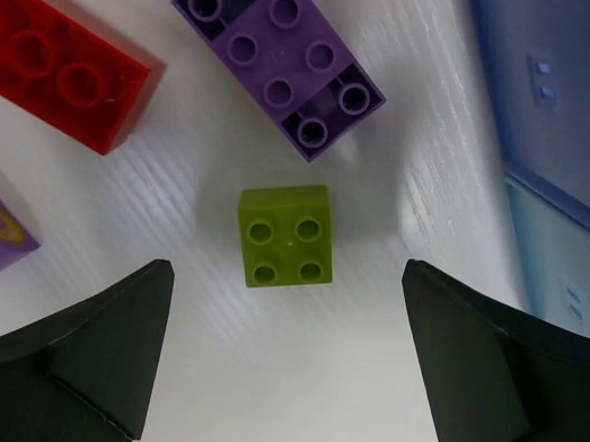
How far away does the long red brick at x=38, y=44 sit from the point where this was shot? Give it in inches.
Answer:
about 5.1 in
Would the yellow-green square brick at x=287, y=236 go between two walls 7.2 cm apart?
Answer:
yes
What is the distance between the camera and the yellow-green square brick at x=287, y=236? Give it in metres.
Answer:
about 0.152 m
